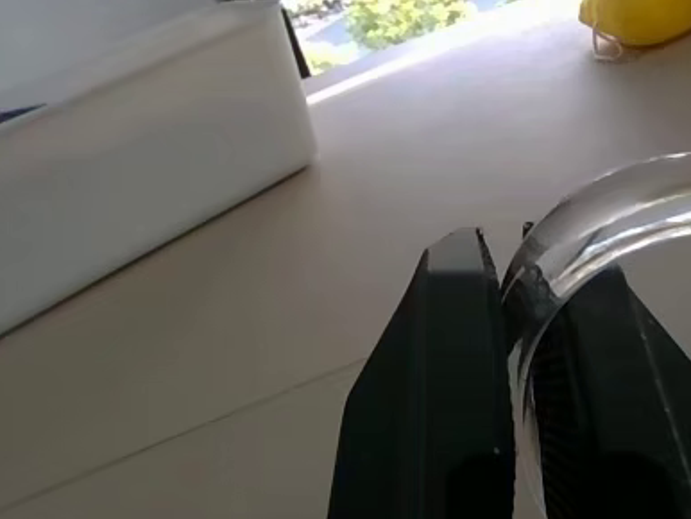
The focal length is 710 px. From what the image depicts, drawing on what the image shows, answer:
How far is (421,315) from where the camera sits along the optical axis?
75mm

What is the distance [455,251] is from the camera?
0.085 m

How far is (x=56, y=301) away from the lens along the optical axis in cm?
32.2

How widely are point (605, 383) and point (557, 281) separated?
1.7 cm

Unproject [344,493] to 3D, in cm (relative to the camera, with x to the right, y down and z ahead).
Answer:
(0.0, 2.0, 6.4)

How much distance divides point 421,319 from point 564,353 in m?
0.015

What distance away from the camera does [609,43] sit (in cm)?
40.4

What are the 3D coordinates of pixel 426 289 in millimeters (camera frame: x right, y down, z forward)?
(9, 3, 78)

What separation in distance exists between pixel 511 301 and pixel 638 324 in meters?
0.016

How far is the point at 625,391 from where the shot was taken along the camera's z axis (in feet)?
0.211

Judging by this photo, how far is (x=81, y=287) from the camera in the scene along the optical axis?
1.069 feet

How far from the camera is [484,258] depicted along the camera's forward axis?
83 mm

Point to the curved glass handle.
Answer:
(668, 208)

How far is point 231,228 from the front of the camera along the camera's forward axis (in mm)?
358
